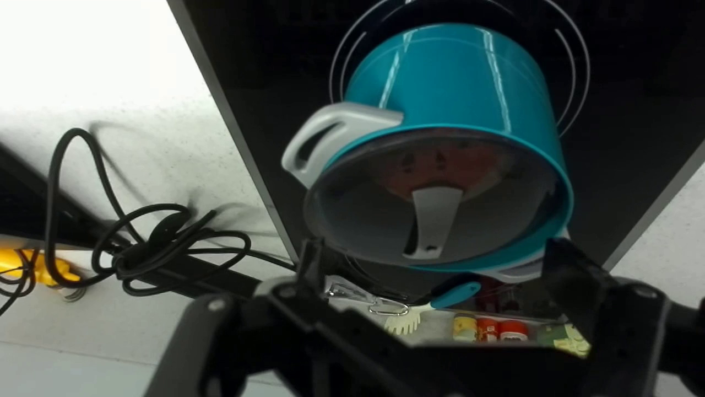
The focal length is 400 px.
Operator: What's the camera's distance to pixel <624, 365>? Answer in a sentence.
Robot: Relative to the camera, pixel <624, 365> sits at a depth of 79 mm.
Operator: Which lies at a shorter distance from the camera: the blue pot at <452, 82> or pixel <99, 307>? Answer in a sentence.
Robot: The blue pot at <452, 82> and pixel <99, 307> differ in depth, and the closer of them is the blue pot at <452, 82>.
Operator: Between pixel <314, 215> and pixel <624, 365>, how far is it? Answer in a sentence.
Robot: The straight-line distance between pixel <624, 365> and pixel <314, 215> is 132 mm.
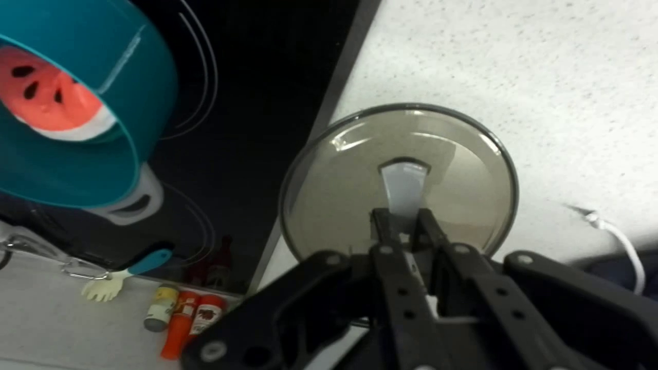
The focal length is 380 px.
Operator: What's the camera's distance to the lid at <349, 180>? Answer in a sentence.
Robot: Relative to the camera, the lid at <349, 180> sits at a depth of 168 mm.
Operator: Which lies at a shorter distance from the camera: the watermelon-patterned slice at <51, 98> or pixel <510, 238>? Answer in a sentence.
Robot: The watermelon-patterned slice at <51, 98> and pixel <510, 238> differ in depth, and the closer of them is the watermelon-patterned slice at <51, 98>.
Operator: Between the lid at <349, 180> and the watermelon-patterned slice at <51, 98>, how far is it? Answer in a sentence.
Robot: The straight-line distance between the watermelon-patterned slice at <51, 98> and the lid at <349, 180> is 173 mm.
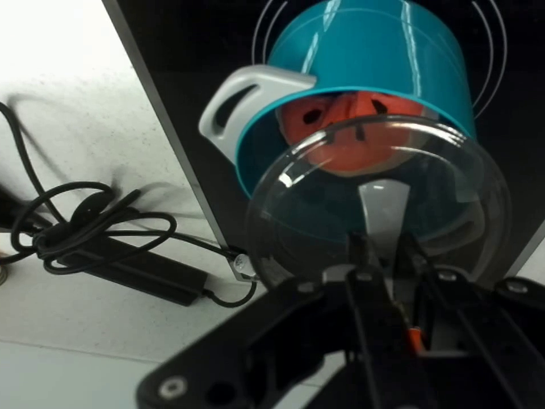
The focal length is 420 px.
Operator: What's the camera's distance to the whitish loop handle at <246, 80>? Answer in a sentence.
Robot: Relative to the camera, the whitish loop handle at <246, 80> sits at a depth of 158 mm.
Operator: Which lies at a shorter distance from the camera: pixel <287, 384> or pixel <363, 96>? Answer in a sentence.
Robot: Pixel <287, 384> and pixel <363, 96> differ in depth, and the closer of them is pixel <287, 384>.
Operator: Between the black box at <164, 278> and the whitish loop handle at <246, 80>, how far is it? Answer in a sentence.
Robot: The straight-line distance between the whitish loop handle at <246, 80> and the black box at <164, 278> is 382 mm.
